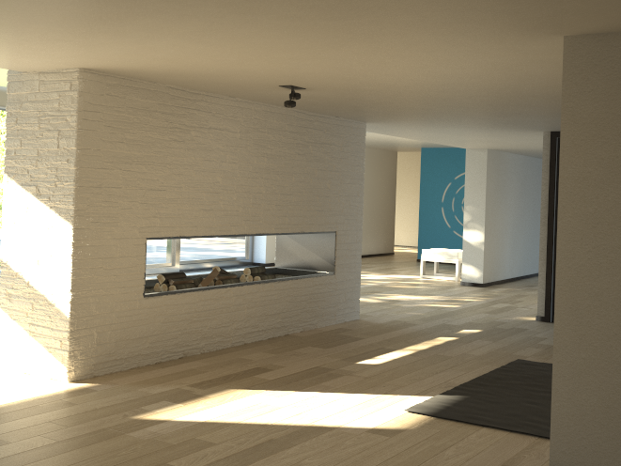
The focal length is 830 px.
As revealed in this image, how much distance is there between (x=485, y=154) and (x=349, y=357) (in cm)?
617

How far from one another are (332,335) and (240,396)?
2.34 meters

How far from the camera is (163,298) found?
5.87m

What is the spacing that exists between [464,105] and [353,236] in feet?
6.92

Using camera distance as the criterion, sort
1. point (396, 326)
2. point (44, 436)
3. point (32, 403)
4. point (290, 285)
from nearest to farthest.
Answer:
point (44, 436) → point (32, 403) → point (290, 285) → point (396, 326)

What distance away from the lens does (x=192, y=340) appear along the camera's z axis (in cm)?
616

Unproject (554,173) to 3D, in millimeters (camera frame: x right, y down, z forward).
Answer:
(2488, -610, 8521)

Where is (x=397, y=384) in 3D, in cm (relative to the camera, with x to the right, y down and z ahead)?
(57, 99, 550)

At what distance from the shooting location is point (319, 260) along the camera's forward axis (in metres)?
7.97

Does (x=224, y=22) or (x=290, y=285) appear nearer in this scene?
(x=224, y=22)

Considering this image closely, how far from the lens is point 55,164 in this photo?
5210 mm

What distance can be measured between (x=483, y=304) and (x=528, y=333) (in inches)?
78.5

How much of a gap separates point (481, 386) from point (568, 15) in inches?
115

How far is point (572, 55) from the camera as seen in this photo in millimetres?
3618

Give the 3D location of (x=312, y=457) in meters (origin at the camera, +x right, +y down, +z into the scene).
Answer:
(0.01, 1.04, 3.93)

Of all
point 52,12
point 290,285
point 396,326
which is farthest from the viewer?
point 396,326

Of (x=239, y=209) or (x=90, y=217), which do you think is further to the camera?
(x=239, y=209)

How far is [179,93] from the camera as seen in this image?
19.3ft

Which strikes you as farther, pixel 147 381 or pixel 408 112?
pixel 408 112

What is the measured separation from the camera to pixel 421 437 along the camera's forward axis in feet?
14.2

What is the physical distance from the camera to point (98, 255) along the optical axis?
5.32 meters

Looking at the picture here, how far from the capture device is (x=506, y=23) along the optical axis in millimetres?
3429

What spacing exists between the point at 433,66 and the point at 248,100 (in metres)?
2.31
